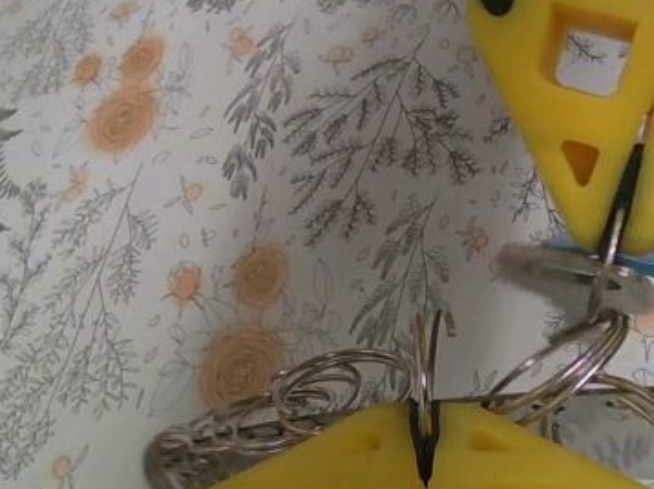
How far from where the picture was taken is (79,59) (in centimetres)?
44.2

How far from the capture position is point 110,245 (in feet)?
1.201

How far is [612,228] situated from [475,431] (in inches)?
1.24

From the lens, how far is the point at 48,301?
14.48 inches

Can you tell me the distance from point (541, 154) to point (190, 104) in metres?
0.319

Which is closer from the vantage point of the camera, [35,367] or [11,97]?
[35,367]

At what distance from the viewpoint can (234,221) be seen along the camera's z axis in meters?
0.340

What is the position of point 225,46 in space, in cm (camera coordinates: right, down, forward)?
(-5.5, -11.0, 39.4)

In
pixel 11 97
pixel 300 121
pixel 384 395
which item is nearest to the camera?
pixel 384 395

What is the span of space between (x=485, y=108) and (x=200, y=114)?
0.506ft

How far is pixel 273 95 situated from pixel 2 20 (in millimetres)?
245

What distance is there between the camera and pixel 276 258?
32.2 cm

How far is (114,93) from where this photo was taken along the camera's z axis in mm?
416

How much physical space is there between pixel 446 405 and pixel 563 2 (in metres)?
0.051

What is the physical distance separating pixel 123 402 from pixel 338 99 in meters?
0.167

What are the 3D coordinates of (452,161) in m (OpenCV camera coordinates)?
(0.054, -0.036, 0.304)

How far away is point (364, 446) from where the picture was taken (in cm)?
8.2

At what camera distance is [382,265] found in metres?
0.297

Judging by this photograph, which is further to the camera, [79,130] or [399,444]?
[79,130]

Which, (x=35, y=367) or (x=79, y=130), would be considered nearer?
(x=35, y=367)

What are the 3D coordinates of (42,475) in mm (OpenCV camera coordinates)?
(-119, 97, 326)

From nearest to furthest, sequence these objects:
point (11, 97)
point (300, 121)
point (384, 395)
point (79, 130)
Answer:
point (384, 395) → point (300, 121) → point (79, 130) → point (11, 97)

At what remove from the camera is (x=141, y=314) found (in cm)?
34.0
